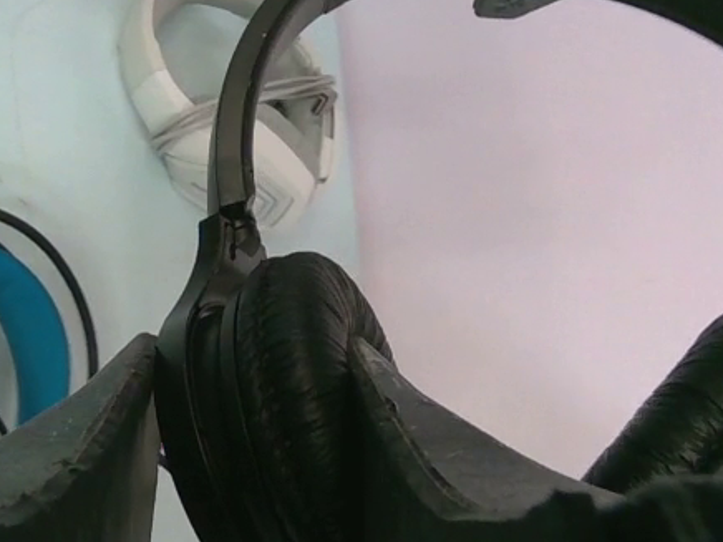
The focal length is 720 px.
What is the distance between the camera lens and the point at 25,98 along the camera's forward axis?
0.42 metres

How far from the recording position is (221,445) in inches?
4.65

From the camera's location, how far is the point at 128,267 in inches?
18.62

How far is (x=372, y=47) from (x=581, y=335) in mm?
357

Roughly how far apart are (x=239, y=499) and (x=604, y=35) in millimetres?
625

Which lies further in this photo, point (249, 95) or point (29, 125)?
point (29, 125)

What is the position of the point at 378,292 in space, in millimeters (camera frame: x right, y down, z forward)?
(14, 22, 741)

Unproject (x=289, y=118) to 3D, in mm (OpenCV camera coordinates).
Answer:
(-54, -111, 516)

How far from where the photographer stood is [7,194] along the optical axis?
0.40m

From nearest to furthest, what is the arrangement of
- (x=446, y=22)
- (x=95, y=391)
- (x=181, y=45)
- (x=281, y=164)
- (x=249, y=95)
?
(x=95, y=391)
(x=249, y=95)
(x=281, y=164)
(x=181, y=45)
(x=446, y=22)

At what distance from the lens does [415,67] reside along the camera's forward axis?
73.3cm

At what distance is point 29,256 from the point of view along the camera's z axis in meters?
0.41

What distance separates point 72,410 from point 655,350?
59.1 centimetres

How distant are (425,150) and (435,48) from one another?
101 millimetres

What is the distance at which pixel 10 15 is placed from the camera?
1.355 feet

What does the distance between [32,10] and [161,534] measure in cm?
43.0

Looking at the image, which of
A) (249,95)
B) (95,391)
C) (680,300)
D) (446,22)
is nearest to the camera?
(95,391)

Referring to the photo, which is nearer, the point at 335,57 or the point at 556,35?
the point at 556,35

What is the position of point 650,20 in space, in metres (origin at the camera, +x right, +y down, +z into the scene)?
(0.236, -0.208, 0.629)

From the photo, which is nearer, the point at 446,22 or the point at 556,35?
the point at 556,35

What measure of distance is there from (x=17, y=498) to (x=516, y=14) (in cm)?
18.4

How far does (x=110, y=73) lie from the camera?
18.91 inches

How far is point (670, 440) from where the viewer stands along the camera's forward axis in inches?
4.95
